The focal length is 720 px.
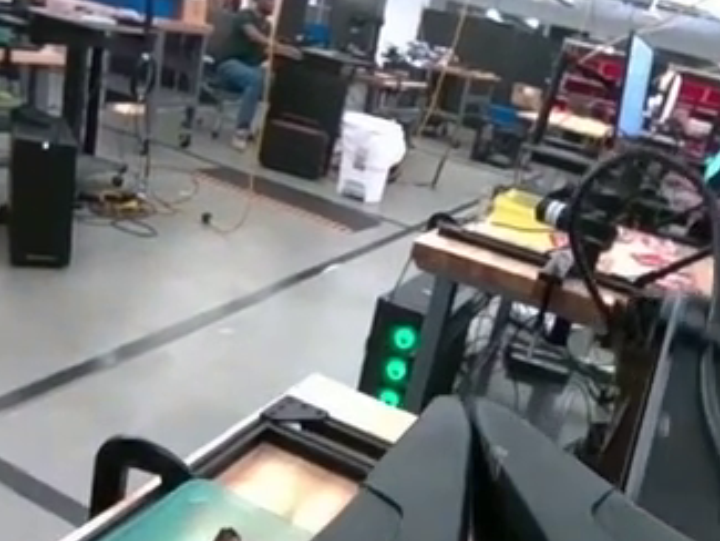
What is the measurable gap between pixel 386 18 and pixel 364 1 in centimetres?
21.3

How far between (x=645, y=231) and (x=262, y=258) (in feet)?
7.51

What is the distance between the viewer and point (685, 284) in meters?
1.77

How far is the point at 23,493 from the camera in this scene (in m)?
1.92

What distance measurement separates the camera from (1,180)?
4.10m

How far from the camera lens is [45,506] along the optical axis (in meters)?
1.89

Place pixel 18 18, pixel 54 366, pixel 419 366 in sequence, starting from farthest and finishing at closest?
pixel 18 18 → pixel 54 366 → pixel 419 366

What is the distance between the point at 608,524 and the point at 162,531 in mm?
598

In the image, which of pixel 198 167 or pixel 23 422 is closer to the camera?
pixel 23 422

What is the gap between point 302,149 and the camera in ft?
18.86

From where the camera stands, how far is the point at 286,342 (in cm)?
312.3

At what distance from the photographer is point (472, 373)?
2.74 m

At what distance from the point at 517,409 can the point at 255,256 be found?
1914 mm

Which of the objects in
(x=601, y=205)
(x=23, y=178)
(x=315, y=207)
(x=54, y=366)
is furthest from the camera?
(x=315, y=207)

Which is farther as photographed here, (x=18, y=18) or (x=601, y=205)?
(x=18, y=18)

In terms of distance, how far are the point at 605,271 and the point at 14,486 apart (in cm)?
164.9

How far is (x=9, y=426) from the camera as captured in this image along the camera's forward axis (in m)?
2.19

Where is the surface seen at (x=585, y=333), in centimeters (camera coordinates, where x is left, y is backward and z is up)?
(-95.9, -297.2, -26.8)

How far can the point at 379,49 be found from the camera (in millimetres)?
5745

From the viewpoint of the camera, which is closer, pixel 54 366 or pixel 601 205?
pixel 601 205

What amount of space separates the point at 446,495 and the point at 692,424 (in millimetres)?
291

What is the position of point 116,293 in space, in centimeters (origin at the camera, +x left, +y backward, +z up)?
(107.6, -326.2, -10.7)

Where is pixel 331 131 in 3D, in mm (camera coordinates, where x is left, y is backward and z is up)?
(215, -5740, 1082)
